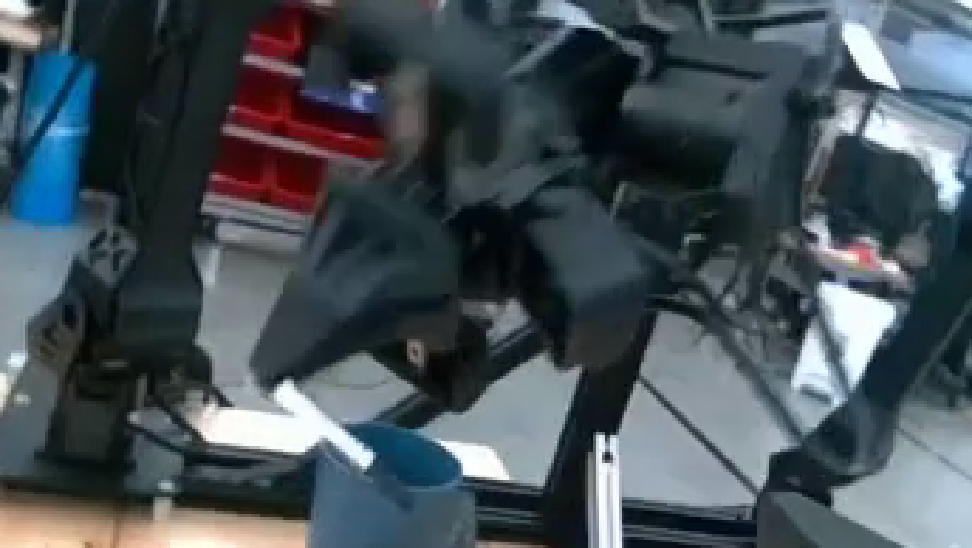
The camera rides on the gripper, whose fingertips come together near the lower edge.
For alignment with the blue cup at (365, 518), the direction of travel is left.
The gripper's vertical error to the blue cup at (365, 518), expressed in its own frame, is 0.193m down.
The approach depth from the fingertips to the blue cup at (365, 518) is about 0.360m.
